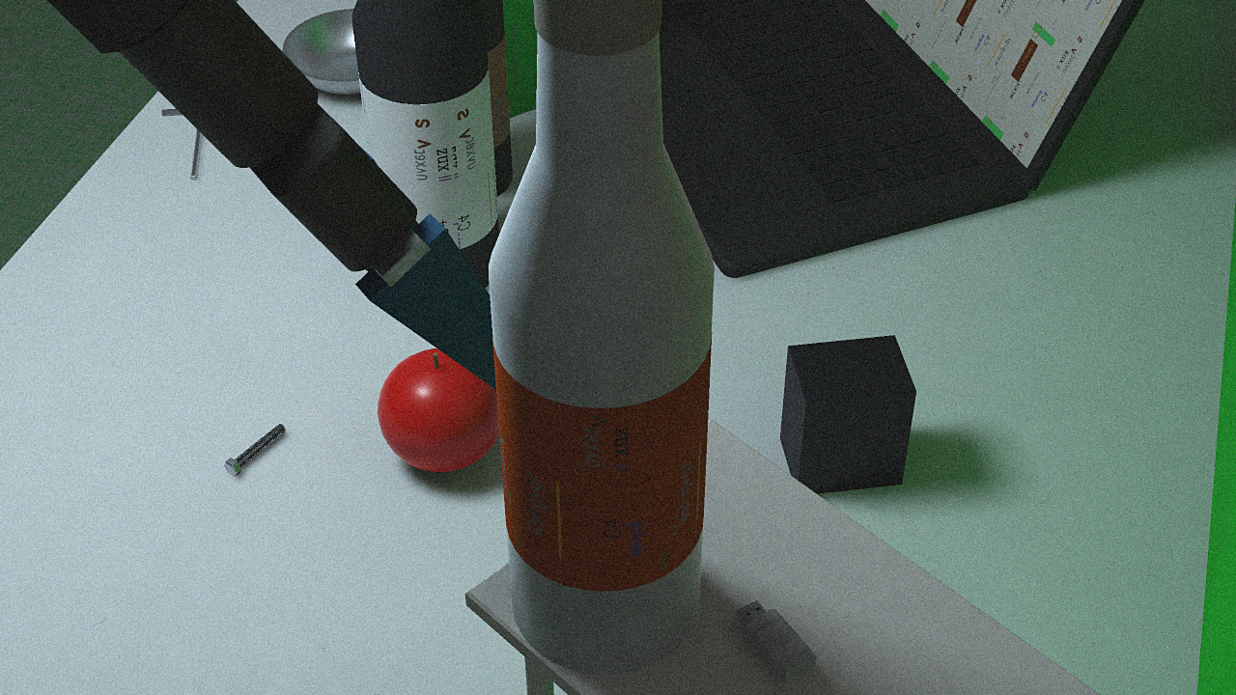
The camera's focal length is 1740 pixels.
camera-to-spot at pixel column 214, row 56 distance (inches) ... 24
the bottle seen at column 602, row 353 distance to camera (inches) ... 17
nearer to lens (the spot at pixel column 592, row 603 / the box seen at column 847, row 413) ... spot at pixel column 592, row 603
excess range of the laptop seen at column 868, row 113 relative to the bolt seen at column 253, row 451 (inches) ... 9
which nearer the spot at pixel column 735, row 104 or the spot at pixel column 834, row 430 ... spot at pixel column 834, row 430
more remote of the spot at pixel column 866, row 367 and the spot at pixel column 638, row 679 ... spot at pixel column 866, row 367
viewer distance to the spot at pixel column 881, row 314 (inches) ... 43
